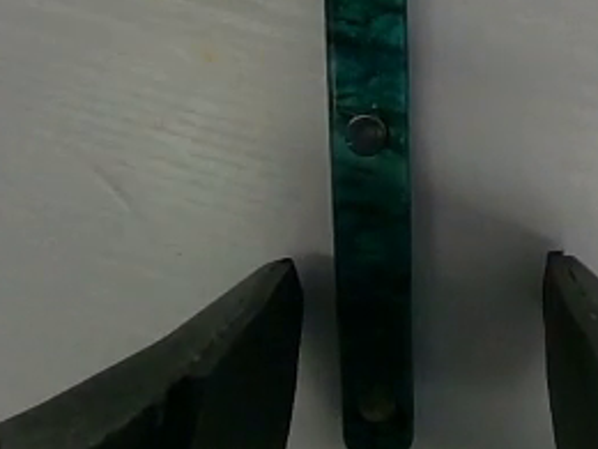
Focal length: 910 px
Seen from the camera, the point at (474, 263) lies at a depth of 6 in.
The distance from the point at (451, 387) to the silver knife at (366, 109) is 2 in.
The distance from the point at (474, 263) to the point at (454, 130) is 1 in.
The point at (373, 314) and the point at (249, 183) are 1 in apart.
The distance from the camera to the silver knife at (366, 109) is 5 in.
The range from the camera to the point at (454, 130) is 6 in.
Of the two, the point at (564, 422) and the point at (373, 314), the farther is the point at (373, 314).
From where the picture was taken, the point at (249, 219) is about 6 in away.
